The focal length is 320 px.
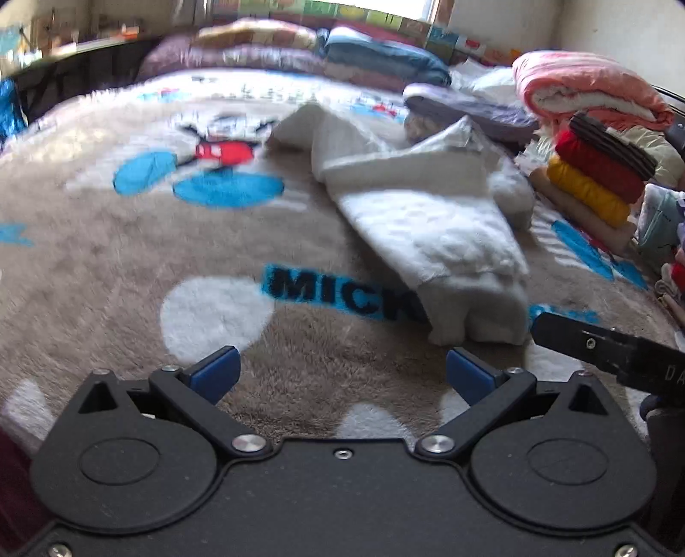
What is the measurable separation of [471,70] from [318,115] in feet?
4.735

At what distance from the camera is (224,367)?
0.390 feet

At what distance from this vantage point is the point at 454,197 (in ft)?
0.976

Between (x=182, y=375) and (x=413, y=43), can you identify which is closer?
(x=182, y=375)

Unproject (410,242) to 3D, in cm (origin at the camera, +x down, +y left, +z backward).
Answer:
(-2.2, -4.4, -20.9)

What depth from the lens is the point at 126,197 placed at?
25.5 cm

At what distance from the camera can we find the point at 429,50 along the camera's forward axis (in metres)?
1.361

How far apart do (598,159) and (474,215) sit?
385mm

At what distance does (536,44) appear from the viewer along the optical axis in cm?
127.7

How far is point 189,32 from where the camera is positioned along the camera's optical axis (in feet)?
3.840

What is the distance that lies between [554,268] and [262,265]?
0.312 meters

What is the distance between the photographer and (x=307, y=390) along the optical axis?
163 mm

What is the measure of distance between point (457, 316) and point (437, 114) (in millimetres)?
440

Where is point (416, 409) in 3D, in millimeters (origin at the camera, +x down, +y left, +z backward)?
(75, -41, -166)

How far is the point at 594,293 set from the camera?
29.1 centimetres

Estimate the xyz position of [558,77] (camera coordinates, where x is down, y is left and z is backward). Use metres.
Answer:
(-0.616, -0.665, -0.677)

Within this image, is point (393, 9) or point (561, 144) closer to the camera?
point (561, 144)

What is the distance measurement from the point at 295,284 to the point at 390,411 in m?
0.104

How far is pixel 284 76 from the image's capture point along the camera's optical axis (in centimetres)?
97.4

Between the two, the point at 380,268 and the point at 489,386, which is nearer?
the point at 489,386

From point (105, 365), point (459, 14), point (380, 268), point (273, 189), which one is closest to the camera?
point (105, 365)

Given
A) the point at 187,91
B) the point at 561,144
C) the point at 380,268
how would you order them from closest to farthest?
1. the point at 380,268
2. the point at 561,144
3. the point at 187,91

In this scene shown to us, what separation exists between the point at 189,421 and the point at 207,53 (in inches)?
58.06
